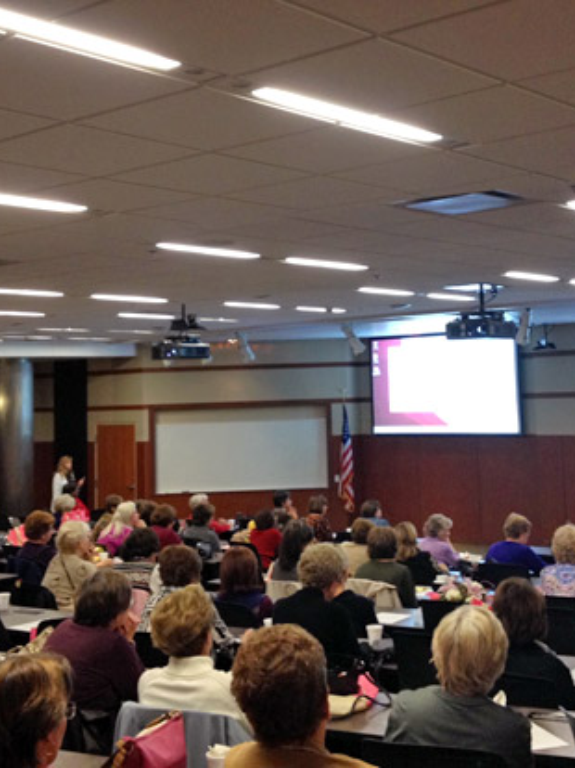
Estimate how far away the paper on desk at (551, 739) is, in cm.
358.2
